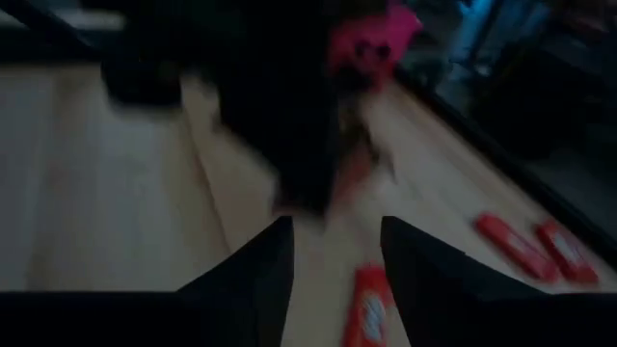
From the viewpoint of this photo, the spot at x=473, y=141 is 48 cm away.
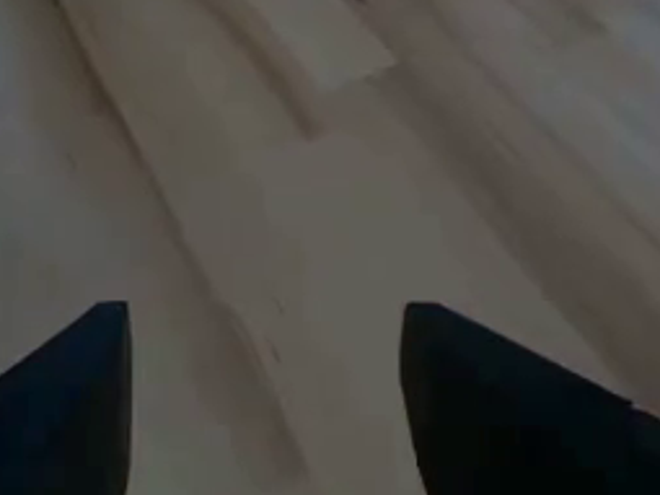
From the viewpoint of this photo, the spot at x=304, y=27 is 44 cm away.
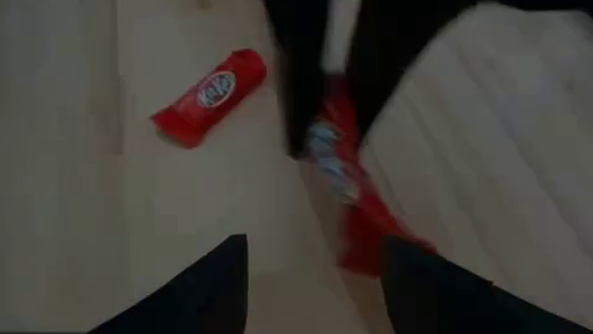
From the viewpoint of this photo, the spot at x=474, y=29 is 34 cm away.
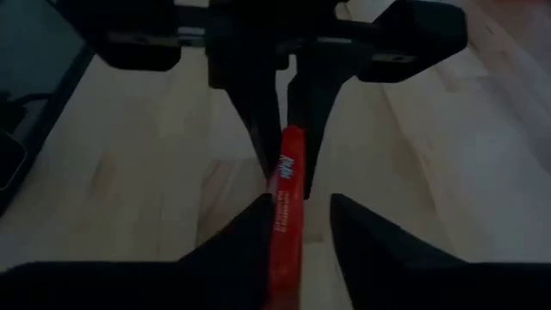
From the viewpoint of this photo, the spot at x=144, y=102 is 28 cm away.
